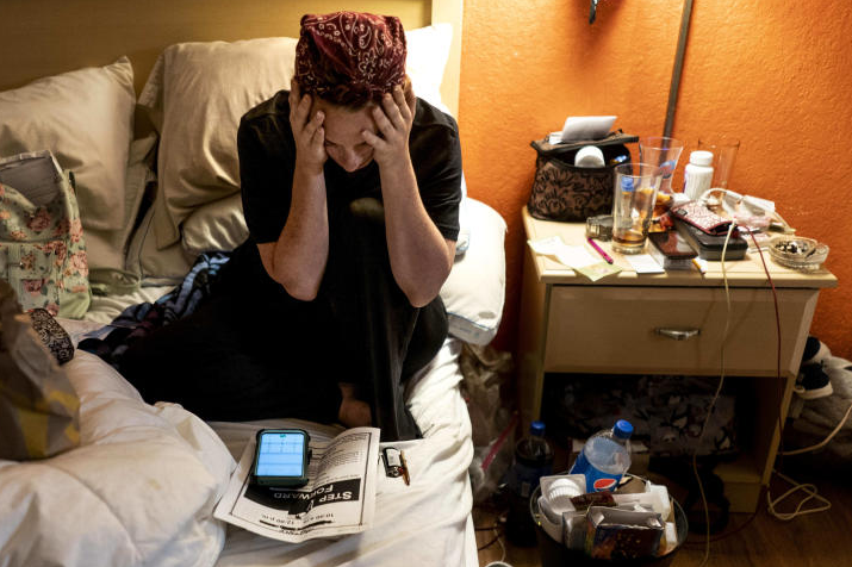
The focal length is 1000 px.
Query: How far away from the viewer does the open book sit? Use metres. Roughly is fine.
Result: Approximately 1.4 m.
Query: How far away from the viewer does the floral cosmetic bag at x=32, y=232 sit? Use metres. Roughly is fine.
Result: Approximately 2.0 m.
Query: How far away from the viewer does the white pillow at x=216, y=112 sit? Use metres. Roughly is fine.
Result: Approximately 2.1 m.
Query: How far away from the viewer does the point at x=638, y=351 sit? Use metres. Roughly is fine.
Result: Approximately 2.0 m.
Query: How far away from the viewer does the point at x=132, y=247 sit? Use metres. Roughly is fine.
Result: Approximately 2.2 m.
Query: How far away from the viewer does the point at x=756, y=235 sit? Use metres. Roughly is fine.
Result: Approximately 2.0 m.
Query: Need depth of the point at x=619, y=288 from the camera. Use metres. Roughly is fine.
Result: The camera is 1.9 m from the point at x=619, y=288.
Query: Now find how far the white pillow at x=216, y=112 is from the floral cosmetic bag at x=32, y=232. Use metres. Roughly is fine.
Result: Looks like 0.5 m.
